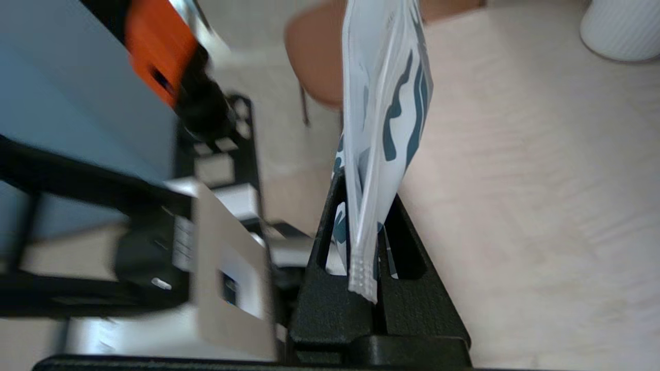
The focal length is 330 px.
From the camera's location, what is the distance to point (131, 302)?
207 millimetres

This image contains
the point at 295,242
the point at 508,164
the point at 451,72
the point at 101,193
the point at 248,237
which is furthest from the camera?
the point at 295,242

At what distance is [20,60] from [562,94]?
3.233ft

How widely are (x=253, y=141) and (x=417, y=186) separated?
0.357 metres

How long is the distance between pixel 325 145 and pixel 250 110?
2.308 ft

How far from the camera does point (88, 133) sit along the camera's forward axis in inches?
34.28

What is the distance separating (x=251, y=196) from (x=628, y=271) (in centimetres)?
46.3

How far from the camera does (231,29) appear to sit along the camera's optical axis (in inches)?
72.16

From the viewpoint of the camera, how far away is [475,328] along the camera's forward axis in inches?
10.59

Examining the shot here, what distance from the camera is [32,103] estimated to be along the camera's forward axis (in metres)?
0.755

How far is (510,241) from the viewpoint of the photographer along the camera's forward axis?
296mm

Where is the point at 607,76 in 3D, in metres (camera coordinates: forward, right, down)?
(0.365, 0.306, -0.119)

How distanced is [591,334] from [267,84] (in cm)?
152.2

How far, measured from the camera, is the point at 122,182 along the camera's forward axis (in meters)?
0.234

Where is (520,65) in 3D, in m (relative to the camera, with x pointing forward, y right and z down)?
(0.386, 0.221, -0.139)

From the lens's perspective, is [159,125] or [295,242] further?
[159,125]

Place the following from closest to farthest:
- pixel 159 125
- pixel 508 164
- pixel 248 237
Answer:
1. pixel 508 164
2. pixel 248 237
3. pixel 159 125

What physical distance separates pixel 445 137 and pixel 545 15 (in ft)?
0.753

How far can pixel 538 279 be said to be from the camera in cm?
27.8

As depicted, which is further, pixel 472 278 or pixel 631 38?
pixel 631 38

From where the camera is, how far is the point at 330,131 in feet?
4.476

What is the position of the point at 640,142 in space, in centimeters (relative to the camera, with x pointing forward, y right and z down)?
(32.5, 30.5, -4.1)

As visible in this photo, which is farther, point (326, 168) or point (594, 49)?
point (326, 168)
